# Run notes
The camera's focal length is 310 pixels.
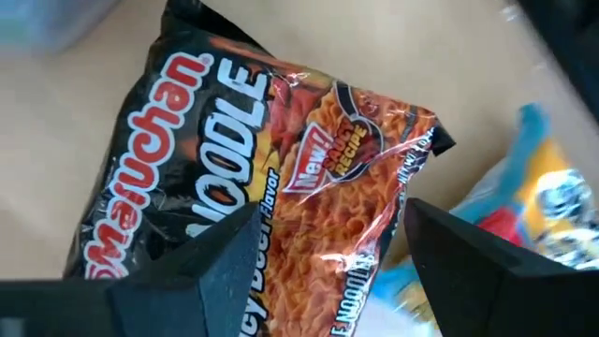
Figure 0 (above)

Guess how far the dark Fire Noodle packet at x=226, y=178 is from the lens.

9.2 cm

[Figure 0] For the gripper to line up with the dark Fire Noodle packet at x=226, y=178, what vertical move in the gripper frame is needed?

up 2.0 cm

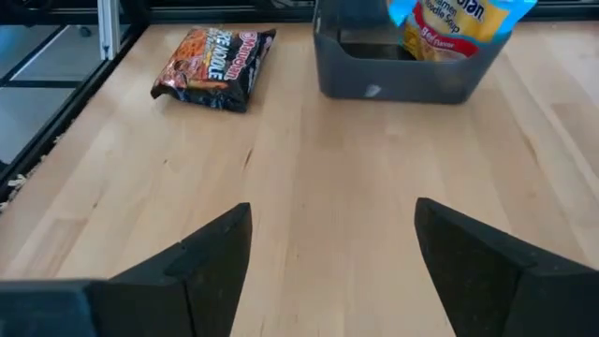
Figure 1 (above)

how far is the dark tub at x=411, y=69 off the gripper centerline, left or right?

right 10.9 cm

